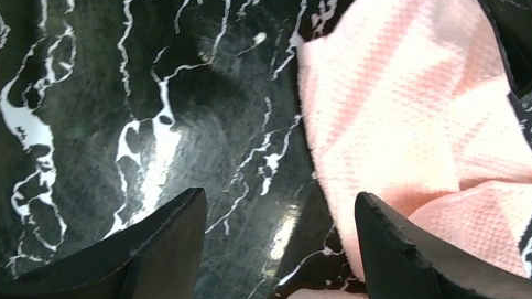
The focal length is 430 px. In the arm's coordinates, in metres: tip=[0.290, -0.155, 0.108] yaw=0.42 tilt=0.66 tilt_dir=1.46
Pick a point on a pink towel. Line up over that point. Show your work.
Pink towel: at (410, 118)
Going straight down, the gripper lands at: (217, 131)
Gap right in the picture ≈ 0.113 m
Gap up in the picture ≈ 0.003 m
Picture right, in the arm's axes = (cos(yaw), sin(yaw)) = (cos(0.42), sin(0.42)) = (0.913, 0.408)
Picture up, in the arm's axes = (-sin(yaw), cos(yaw)) = (-0.408, 0.913)
Move = gap right × picture right + gap up × picture up = 0.113 × (0.913, 0.408) + 0.003 × (-0.408, 0.913) = (0.102, 0.049) m
Target = tip + move = (0.290, -0.155) + (0.102, 0.049) = (0.392, -0.106) m
Distance to move = √(0.102² + 0.049²) = 0.113 m
Already lined up (within 0.02 m)? 0.113 ≥ 0.02, so no
